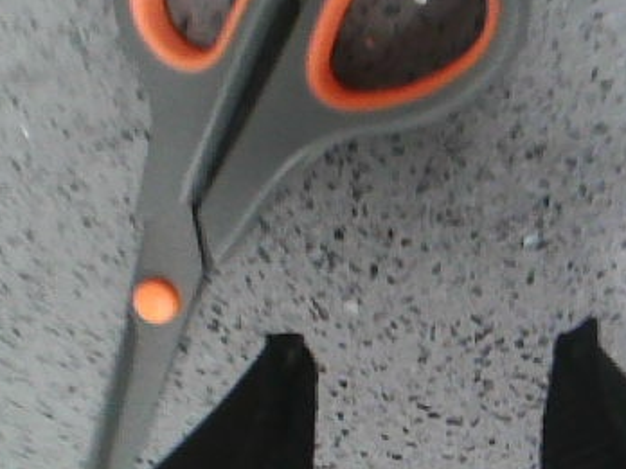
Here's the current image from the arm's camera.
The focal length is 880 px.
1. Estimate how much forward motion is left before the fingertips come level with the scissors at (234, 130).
Approximately 0.078 meters.
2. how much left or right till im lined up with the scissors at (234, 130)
Left 0.040 meters.
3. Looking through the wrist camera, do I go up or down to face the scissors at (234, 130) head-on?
Up.
